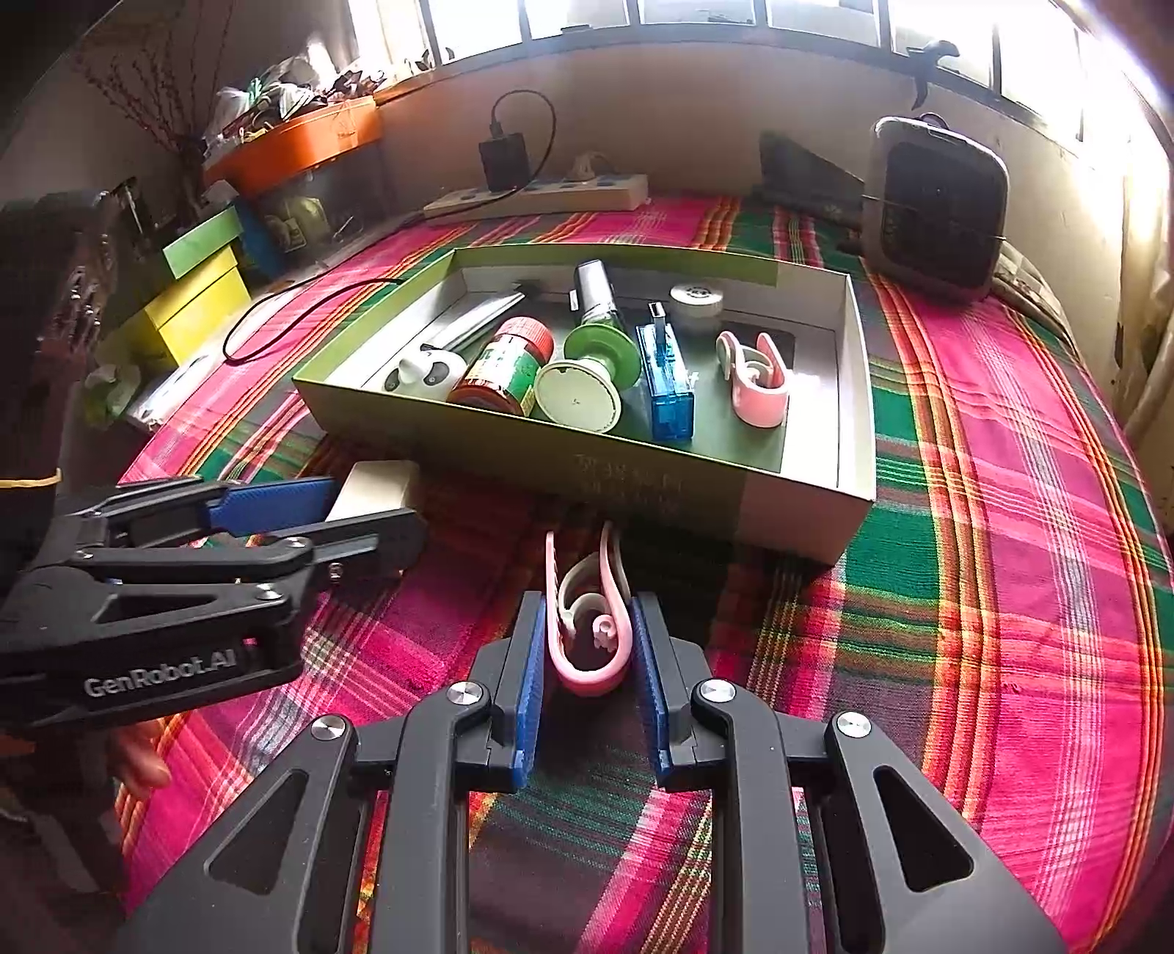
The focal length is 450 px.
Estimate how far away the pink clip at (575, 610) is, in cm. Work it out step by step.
Physical span ≈ 2.0 cm
Opposite edges: (547, 612), (627, 607)
Span in the image = sqrt((627 - 547)^2 + (612 - 607)^2) = 80 px
Distance from the camera = focal length * physical span / span in the image = 450 * 2.0 / 80 = 11.2 cm
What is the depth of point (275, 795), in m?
0.046
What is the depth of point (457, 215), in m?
0.430
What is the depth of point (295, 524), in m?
0.149
